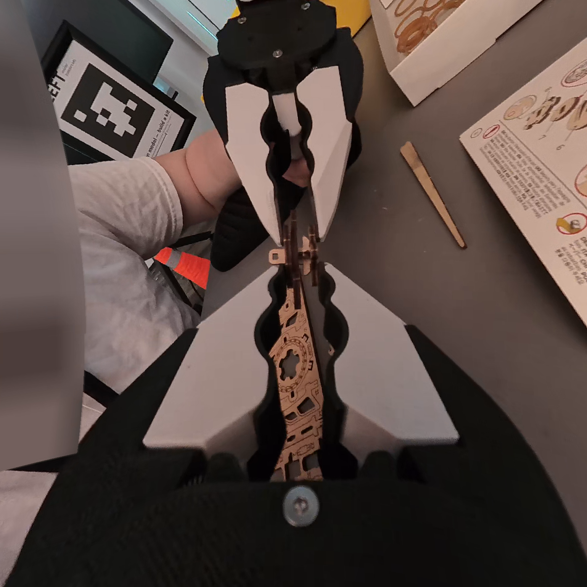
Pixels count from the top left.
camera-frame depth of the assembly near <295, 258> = 5.4 inches.
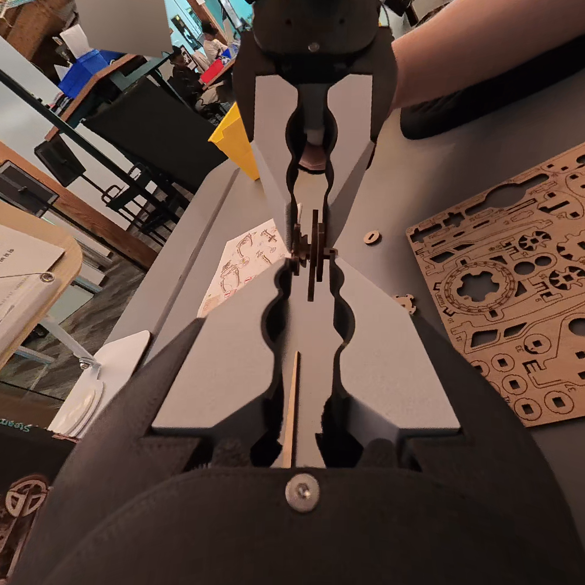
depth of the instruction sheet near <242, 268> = 15.3 inches.
